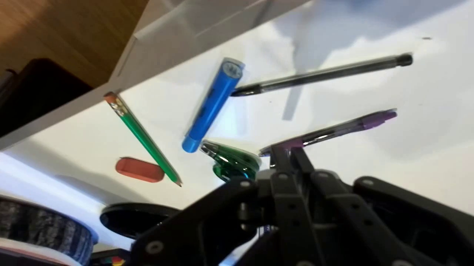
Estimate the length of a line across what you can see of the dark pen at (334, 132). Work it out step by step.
Actual size ≈ 14.2 cm
Endpoints: (259, 155), (396, 113)
Size in pixels = sqrt((396 - 259)^2 + (155 - 113)^2) = 143 px
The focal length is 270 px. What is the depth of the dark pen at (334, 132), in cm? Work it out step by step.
Distance from the camera = focal length * actual size / size in pixels = 270 * 14.2 / 143 = 26.8 cm
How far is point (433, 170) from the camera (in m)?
0.326
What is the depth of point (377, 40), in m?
0.189
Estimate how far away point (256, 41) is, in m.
0.195
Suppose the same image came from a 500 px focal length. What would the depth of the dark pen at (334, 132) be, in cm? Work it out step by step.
Distance from the camera = focal length * actual size / size in pixels = 500 * 14.2 / 143 = 49.7 cm
